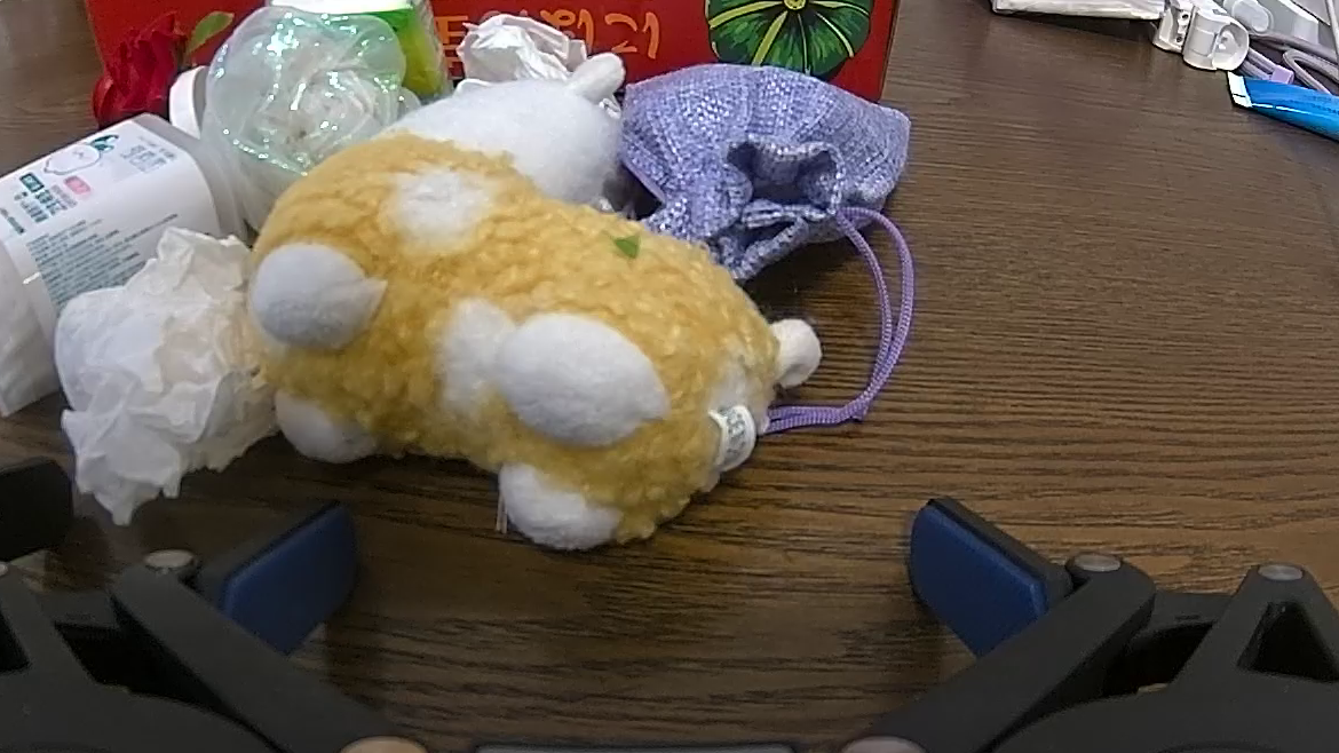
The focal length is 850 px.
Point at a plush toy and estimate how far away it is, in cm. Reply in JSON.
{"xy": [441, 298], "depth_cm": 13.8}
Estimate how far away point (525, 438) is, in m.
0.135
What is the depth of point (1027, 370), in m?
0.194
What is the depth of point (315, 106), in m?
0.201
